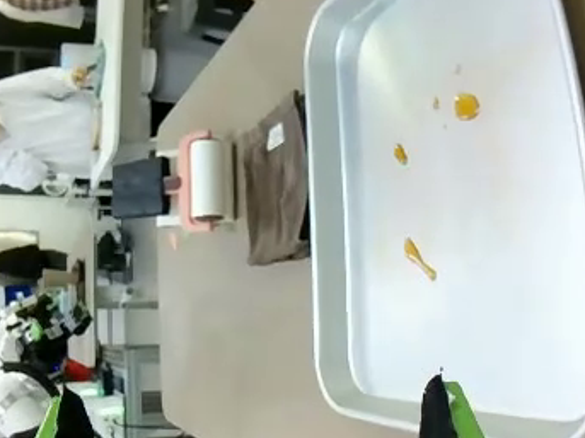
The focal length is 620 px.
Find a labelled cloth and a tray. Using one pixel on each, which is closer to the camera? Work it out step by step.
Labelled cloth: pixel (273, 147), depth ~ 67.5 cm
Tray: pixel (452, 14), depth ~ 40.1 cm
Compare the depths: 40.1 < 67.5
Closer to the camera: tray
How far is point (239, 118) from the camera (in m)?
0.818
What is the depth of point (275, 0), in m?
0.711
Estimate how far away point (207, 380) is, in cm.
92.5
